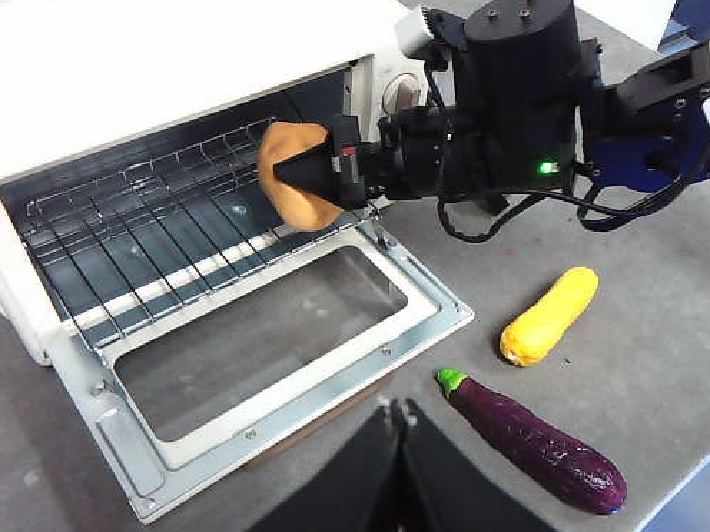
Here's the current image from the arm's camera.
Verify: the spot at (517, 166) has smaller depth from the camera than the spot at (631, 478). (Y/N) Y
Distance of the spot at (165, 66) from the lens? I need it in metres. Digits only. 0.45
Give an estimate of the distance between the spot at (631, 478) and the spot at (517, 166). I need it in metres. Digits only. 0.26
How far does the camera sit from the spot at (56, 396)? I need it in metres. Digits only. 0.51
